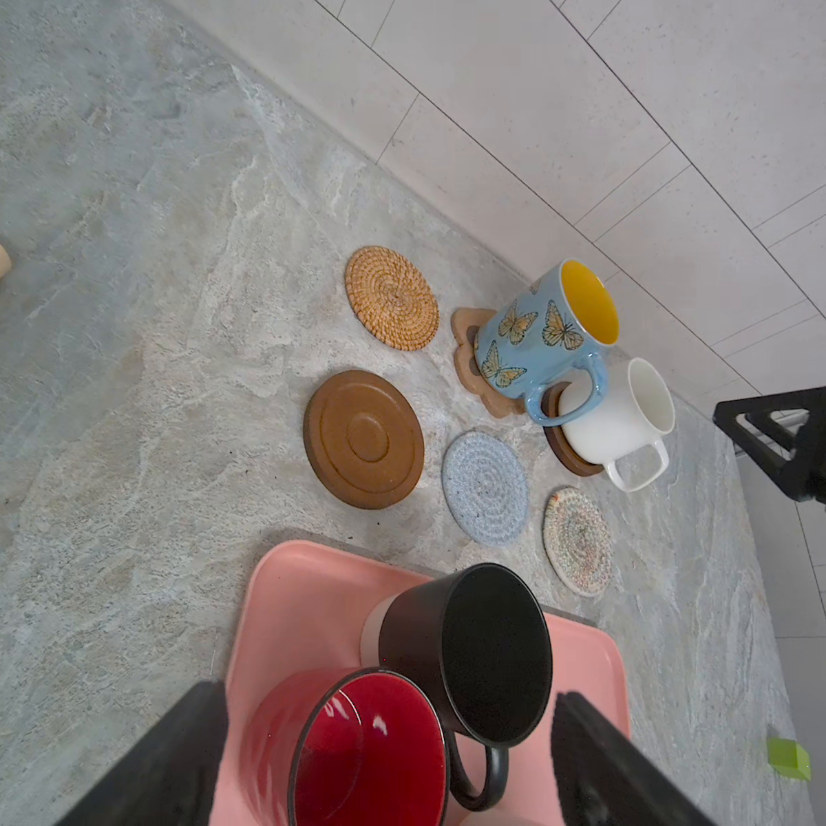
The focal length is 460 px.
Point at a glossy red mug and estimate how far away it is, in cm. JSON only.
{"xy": [358, 751], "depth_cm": 29.2}
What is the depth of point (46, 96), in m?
0.333
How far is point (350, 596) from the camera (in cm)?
33.5
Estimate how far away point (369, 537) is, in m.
0.362
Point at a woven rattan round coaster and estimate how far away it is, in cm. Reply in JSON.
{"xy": [391, 307], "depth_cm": 44.8}
